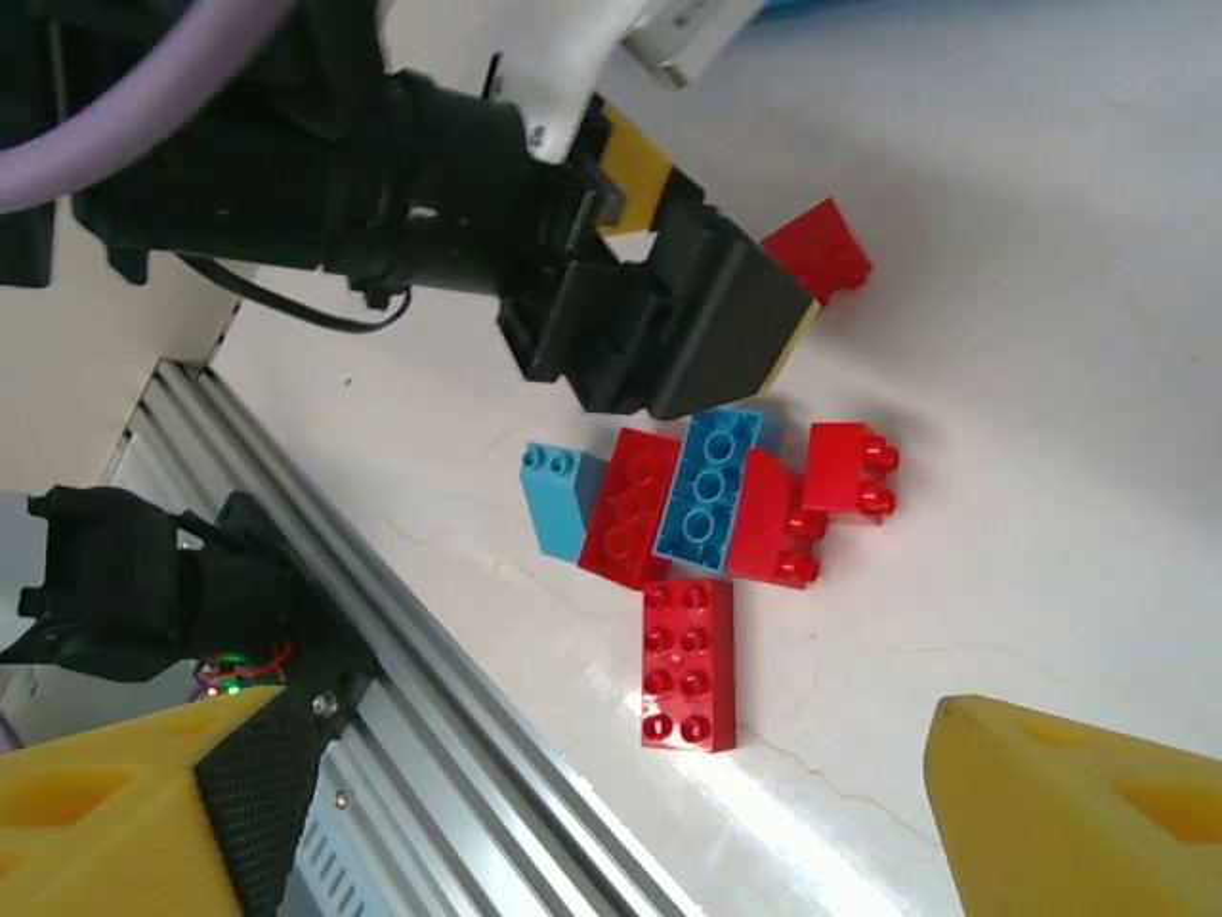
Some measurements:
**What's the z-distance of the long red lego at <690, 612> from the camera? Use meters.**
0.290

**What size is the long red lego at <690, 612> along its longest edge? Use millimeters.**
61

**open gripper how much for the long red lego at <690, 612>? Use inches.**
1.4

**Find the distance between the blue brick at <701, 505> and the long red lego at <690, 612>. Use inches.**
1.7

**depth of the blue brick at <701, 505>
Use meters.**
0.306

